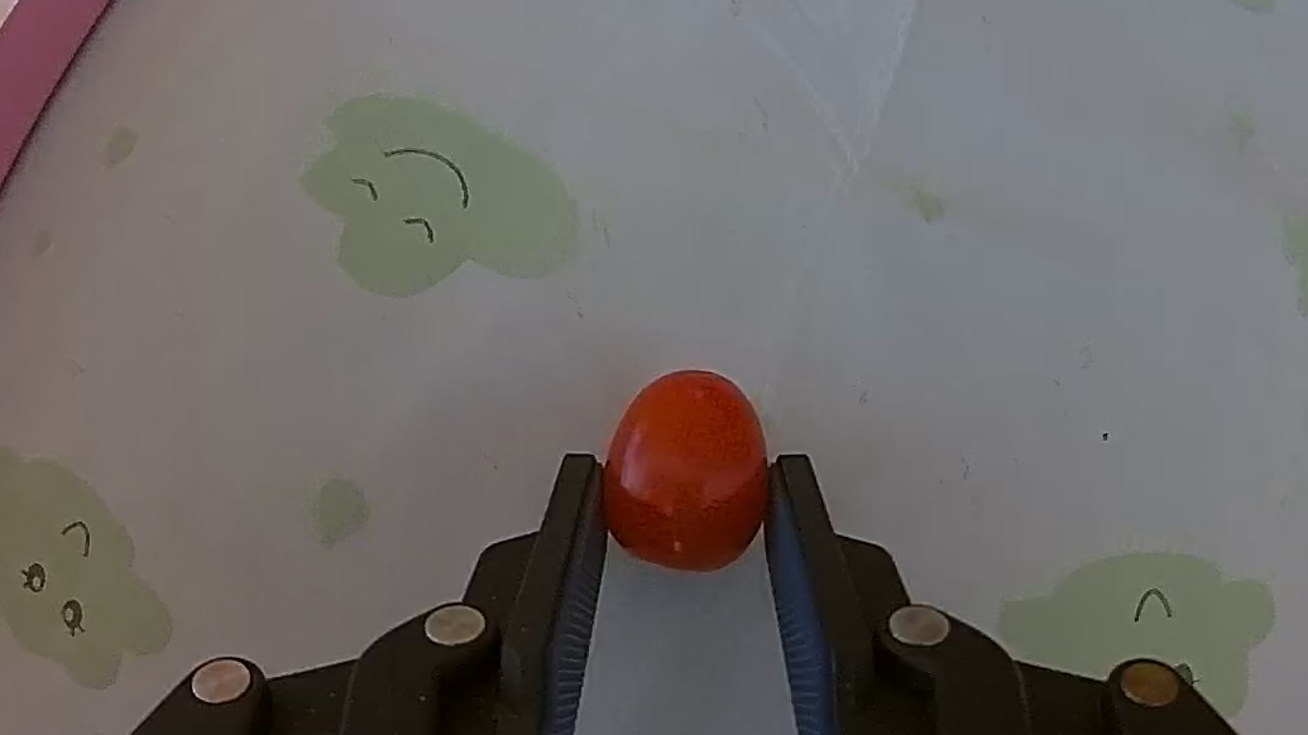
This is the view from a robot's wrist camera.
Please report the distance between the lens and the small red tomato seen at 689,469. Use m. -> 0.110
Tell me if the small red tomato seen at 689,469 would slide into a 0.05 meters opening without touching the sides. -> yep
